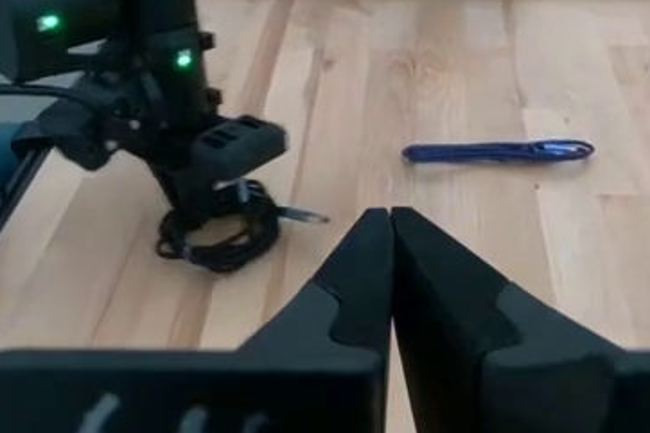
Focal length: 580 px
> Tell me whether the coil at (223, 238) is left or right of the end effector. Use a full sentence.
The side of the gripper that the coil at (223, 238) is on is the left.
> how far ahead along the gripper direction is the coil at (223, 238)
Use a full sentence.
Along the tool axis, the coil at (223, 238) sits beyond the tool tip by 10.4 in.
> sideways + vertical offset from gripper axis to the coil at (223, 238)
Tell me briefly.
Shift 3.4 in to the left and 6.4 in down.
